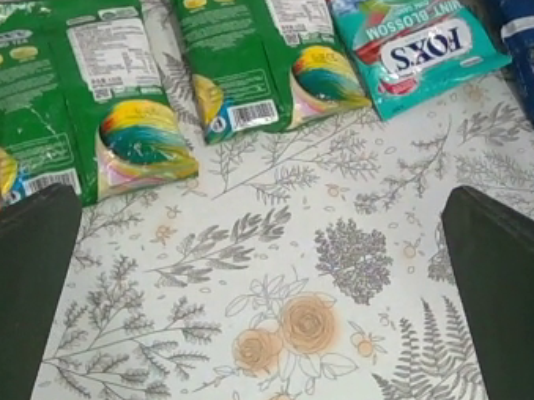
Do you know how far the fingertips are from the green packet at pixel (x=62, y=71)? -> 316 mm
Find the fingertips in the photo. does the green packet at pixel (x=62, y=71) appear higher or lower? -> higher
